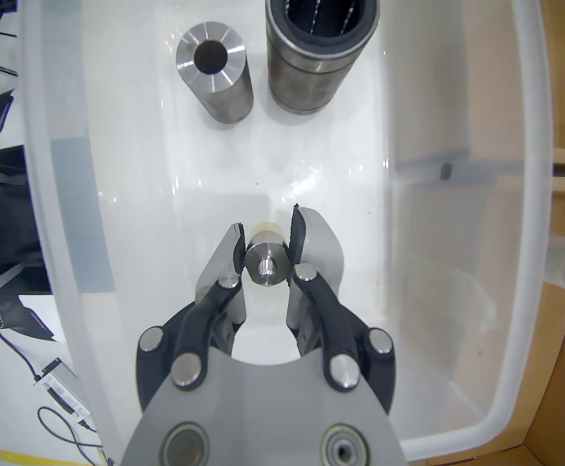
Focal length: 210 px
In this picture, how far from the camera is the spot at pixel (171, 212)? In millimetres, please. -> 172 mm.
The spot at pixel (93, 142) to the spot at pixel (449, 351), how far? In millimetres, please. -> 288 mm.
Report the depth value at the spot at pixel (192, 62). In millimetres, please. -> 109 mm.
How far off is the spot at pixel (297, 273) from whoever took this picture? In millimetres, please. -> 89 mm.
